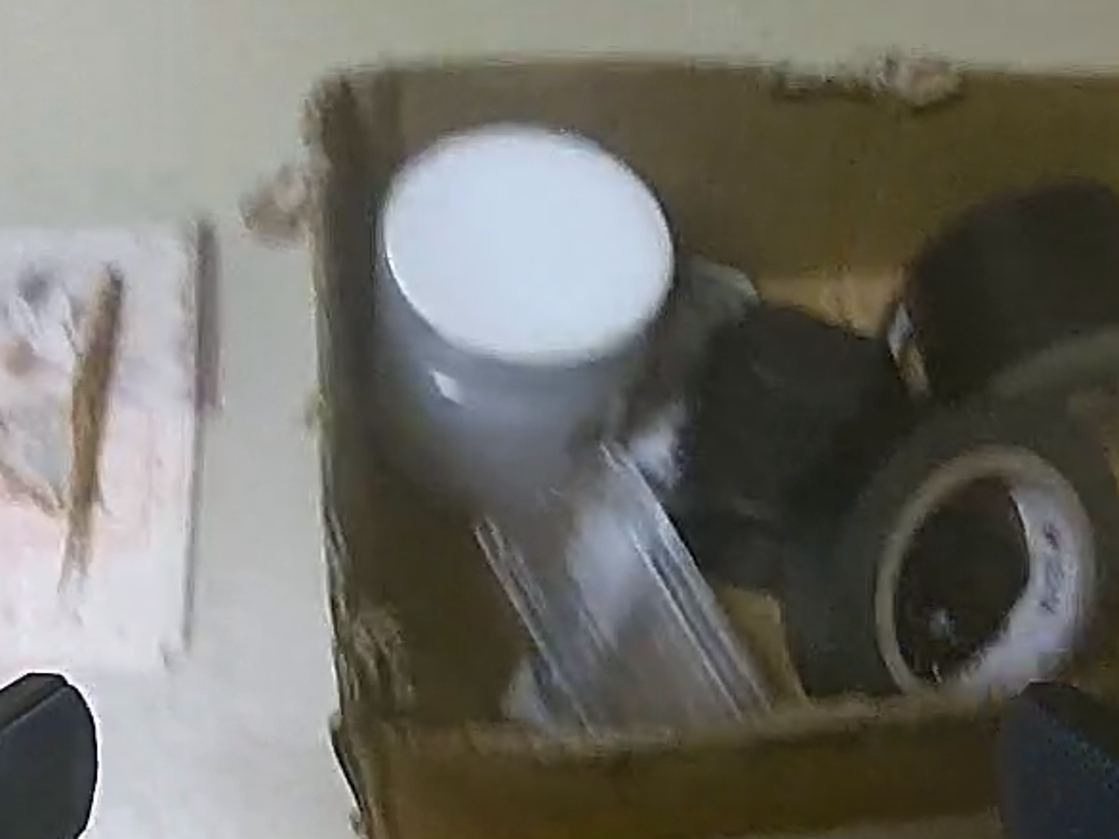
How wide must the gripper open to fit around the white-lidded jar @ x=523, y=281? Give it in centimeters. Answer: 4.8 cm.
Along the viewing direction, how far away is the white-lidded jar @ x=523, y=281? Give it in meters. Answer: 0.246 m.
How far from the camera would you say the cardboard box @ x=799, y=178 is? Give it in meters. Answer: 0.297 m.
